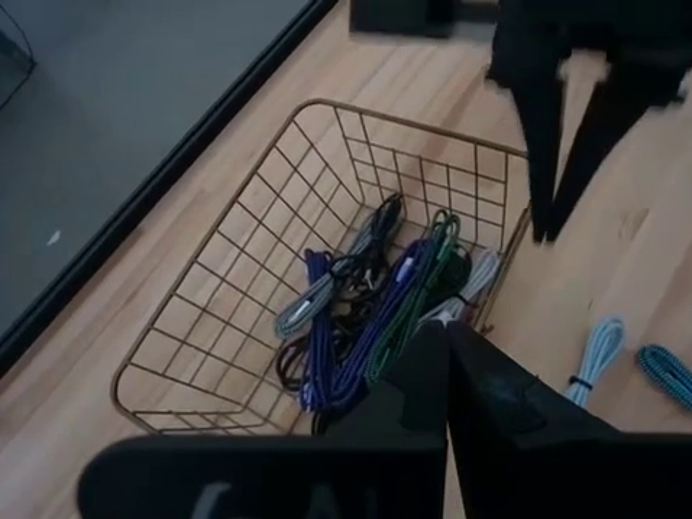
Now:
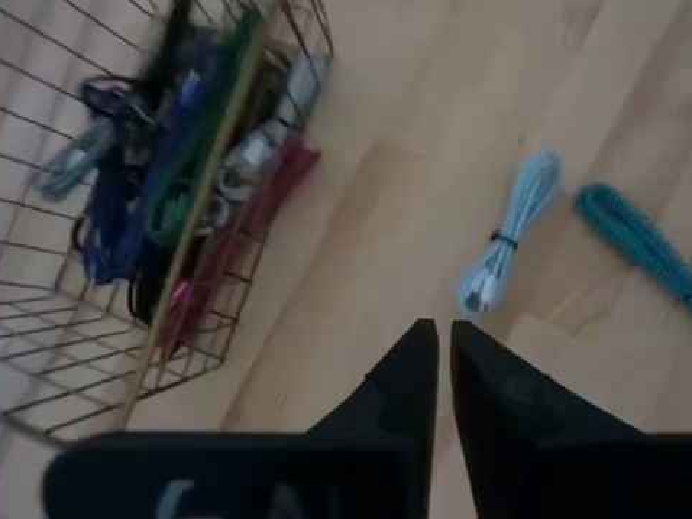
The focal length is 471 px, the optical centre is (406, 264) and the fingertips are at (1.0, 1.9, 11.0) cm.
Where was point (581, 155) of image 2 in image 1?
[638, 322]
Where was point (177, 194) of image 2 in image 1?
[385, 349]
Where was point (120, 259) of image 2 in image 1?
[337, 393]
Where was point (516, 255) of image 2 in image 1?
[591, 395]
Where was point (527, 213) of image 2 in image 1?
[599, 363]
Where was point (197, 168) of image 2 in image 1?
[402, 331]
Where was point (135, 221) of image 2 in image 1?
[352, 365]
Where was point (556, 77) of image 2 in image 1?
[616, 261]
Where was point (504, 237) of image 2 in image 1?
[581, 381]
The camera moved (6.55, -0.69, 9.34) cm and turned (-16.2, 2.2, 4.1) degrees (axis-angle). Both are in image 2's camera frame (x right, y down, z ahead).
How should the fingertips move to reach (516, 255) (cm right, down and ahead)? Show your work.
Match in image 1: (591, 395)
Lens distortion: small
With the camera's turn undone = (591, 395) rotated by (16.2, -2.2, -4.1) degrees = (569, 246)
Disparity in x = 569 - 516 = 53 px
Pixels from centre = 569 - 406 = 163 px
Depth = (focal length × move right - pixels from centre × move ahead) / disparity = (471 × 6.55 - 163 × 9.34) / 53 = (3085.05 - 1522.42) / 53 = 1562.63 / 53 = 29.5 cm
Right of the camera = (x - centre x) × depth / focal length = (516 - 406) × 29.5 / 471 = 6.9 cm
Down from the camera = (y - centre y) × depth / focal length = (255 - 264) × 29.5 / 471 = -0.6 cm
Offset = (right, down, depth) - fingertips = (6.9, -0.6, 29.5) - (1.0, 1.9, 11.0) = (5.9, -2.5, 18.5) cm
Between the fingers? no
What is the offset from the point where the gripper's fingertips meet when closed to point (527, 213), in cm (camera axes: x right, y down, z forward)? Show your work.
Match in image 1: (599, 363)
Lens distortion: small
With the camera's turn undone = (599, 363) rotated by (16.2, -2.2, -4.1) degrees = (577, 215)
Disparity in x = 577 - 527 = 50 px
Pixels from centre = 577 - 406 = 171 px
Depth = (focal length × move right - pixels from centre × move ahead) / disparity = (471 × 6.55 - 171 × 9.34) / 50 = (3085.05 - 1597.14) / 50 = 1487.91 / 50 = 29.8 cm
Right of the camera = (x - centre x) × depth / focal length = (527 - 406) × 29.8 / 471 = 7.7 cm
Down from the camera = (y - centre y) × depth / focal length = (213 - 264) × 29.8 / 471 = -3.2 cm
Offset = (right, down, depth) - fingertips = (7.7, -3.2, 29.8) - (1.0, 1.9, 11.0) = (6.7, -5.1, 18.8) cm
Between the fingers? no
